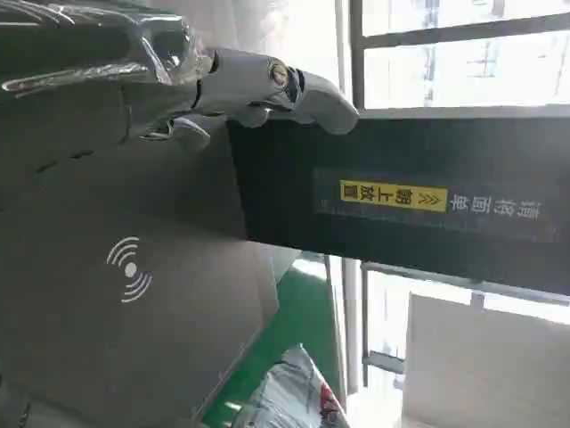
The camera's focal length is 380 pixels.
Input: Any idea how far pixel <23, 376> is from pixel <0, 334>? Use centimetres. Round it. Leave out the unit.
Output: 4
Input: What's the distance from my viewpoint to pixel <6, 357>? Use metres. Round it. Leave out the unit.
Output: 0.22
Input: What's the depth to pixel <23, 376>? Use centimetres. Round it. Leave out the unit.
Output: 23
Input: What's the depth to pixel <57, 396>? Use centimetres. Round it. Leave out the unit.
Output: 26
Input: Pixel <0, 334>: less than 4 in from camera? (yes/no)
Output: No.
